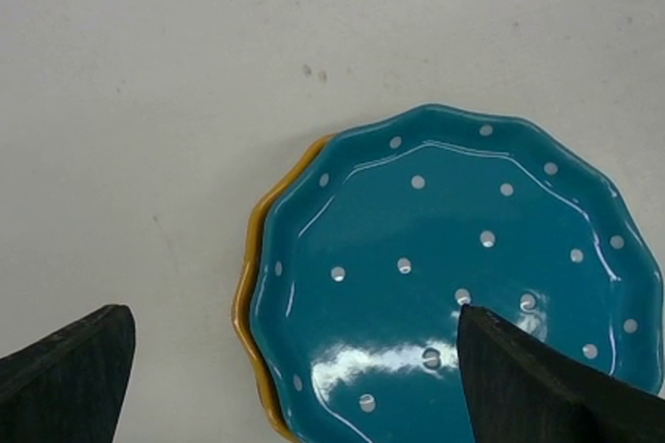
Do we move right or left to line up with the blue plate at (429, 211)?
right

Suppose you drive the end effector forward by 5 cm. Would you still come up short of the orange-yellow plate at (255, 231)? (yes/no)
yes

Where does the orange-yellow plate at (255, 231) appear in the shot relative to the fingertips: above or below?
above

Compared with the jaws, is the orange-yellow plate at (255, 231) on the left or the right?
left

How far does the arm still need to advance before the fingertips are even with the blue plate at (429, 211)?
about 0.125 m

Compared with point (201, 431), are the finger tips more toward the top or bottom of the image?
top

